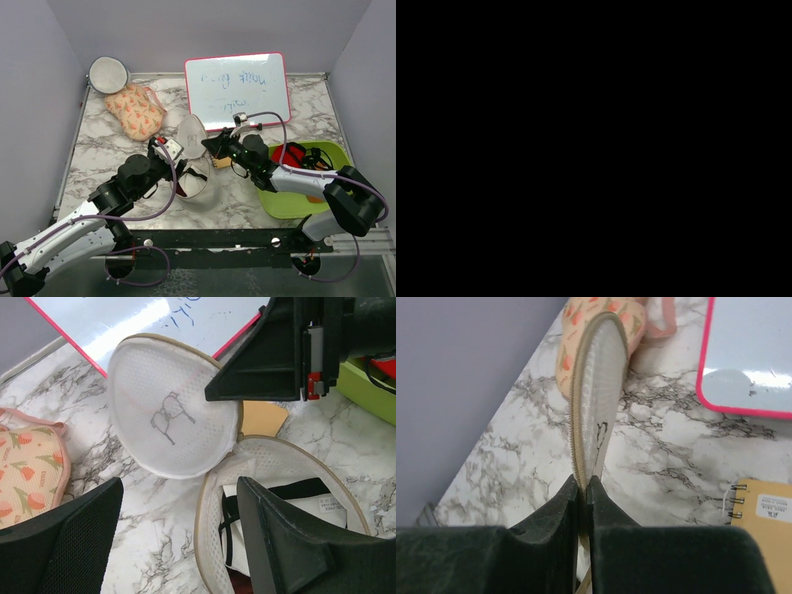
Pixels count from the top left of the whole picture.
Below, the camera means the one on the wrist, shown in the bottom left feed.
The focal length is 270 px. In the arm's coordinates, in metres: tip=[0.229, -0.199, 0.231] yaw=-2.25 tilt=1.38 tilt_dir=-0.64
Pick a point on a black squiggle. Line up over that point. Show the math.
Black squiggle: pixel (171, 416)
Going straight down, the gripper lands at: (205, 527)
Error right in the image ~ -0.028 m
Error up in the image ~ 0.105 m
Image right, in the arm's axes = (cos(yaw), sin(yaw)) = (cos(-2.25), sin(-2.25)) = (-0.628, -0.778)
Image up, in the arm's axes = (-sin(yaw), cos(yaw)) = (0.778, -0.628)
Move = error right * image right + error up * image up = -0.028 * (-0.628, -0.778) + 0.105 * (0.778, -0.628) = (0.099, -0.044) m
New position = tip + move = (0.229, -0.199) + (0.099, -0.044) = (0.328, -0.243) m
Distance to move = sqrt(0.099**2 + (-0.044)**2) = 0.108 m
Lined up already (within 0.02 m)? 0.108 >= 0.02, so no
